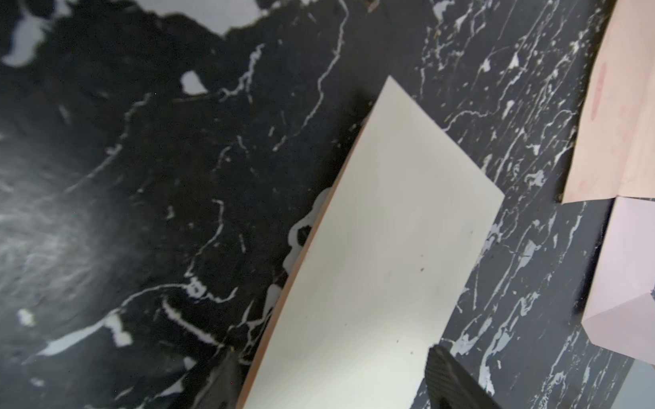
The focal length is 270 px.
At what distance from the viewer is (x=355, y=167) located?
0.335 feet

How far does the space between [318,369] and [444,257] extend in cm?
8.0

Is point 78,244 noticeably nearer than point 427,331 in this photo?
Yes

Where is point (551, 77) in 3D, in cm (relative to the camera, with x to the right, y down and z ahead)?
(13.0, -6.9, 15.2)

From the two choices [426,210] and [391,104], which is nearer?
[391,104]

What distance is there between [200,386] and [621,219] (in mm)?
359

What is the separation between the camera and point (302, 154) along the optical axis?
0.308ft

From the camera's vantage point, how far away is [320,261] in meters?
0.104

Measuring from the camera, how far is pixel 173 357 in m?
0.088

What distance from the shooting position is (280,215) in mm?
95

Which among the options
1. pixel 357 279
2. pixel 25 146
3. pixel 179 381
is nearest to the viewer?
pixel 25 146

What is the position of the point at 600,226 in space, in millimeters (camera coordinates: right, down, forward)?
(242, 18, 230)

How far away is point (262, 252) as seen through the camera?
0.095 metres

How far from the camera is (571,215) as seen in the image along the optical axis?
7.86 inches

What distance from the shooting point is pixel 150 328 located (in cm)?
8.3

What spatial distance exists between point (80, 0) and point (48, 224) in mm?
50

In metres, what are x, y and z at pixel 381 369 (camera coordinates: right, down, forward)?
(0.027, 0.078, 0.134)

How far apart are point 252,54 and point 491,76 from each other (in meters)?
0.114

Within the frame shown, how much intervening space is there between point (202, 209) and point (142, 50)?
0.041m

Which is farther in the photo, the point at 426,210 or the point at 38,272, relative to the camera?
the point at 426,210

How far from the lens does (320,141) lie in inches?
3.78

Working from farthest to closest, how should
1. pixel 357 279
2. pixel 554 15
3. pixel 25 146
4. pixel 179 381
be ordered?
1. pixel 554 15
2. pixel 357 279
3. pixel 179 381
4. pixel 25 146

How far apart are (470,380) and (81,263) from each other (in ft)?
0.357
